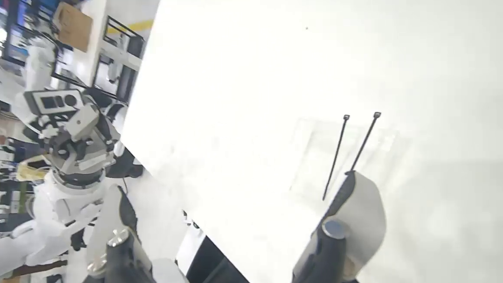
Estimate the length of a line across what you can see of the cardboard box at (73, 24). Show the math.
Real size: about 23.5 cm
Endpoints: (65, 44), (80, 10)
Size in the image = sqrt((80 - 65)^2 + (44 - 10)^2) = 37 px
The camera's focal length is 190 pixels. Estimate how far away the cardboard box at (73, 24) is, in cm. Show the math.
Depth = focal length * real size / size in the image = 190 * 23.5 / 37 = 120.7 cm
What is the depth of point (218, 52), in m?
0.390
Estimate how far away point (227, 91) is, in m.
0.367
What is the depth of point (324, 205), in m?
0.239
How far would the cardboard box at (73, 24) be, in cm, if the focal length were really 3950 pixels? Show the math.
Depth = focal length * real size / size in the image = 3950 * 23.5 / 37 = 2508.8 cm
